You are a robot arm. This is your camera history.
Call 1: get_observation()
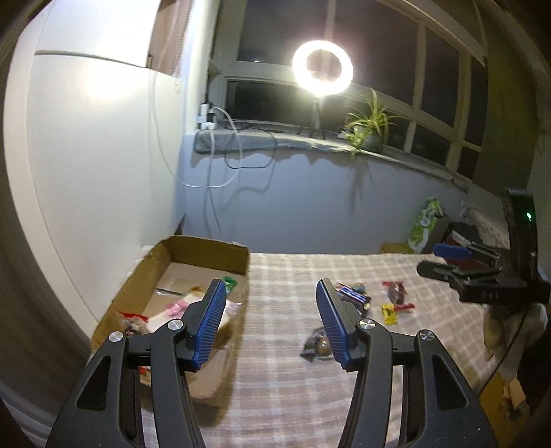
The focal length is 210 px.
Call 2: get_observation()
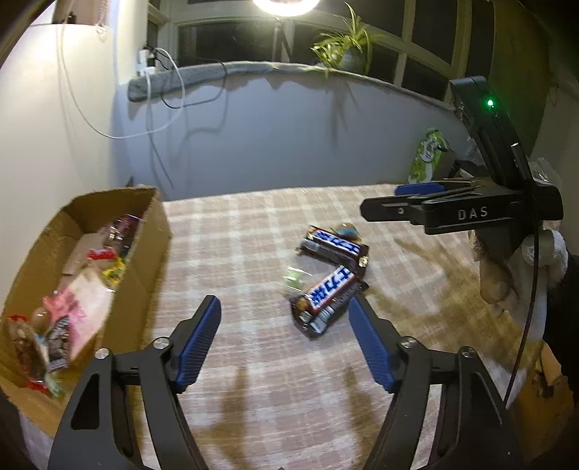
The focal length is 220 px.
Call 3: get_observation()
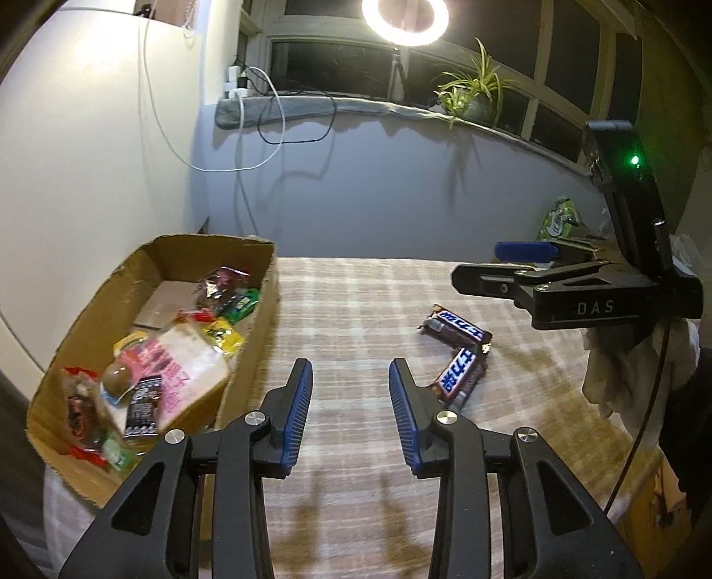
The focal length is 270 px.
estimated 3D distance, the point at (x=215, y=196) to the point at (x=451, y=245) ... 74 cm
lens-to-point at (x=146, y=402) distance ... 13 cm
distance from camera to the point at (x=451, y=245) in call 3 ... 85 cm
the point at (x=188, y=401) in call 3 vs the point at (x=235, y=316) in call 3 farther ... the point at (x=235, y=316) in call 3
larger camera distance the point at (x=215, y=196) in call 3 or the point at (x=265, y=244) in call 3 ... the point at (x=215, y=196) in call 3
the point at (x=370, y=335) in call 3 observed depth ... 27 cm
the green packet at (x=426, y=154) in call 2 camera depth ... 74 cm
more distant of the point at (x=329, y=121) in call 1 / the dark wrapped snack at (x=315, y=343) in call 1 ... the point at (x=329, y=121) in call 1
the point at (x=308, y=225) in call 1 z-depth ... 90 cm
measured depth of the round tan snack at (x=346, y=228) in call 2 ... 24 cm
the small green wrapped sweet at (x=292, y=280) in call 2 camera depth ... 21 cm
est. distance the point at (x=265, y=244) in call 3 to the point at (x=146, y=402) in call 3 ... 18 cm
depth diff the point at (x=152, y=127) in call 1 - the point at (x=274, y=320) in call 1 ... 11 cm
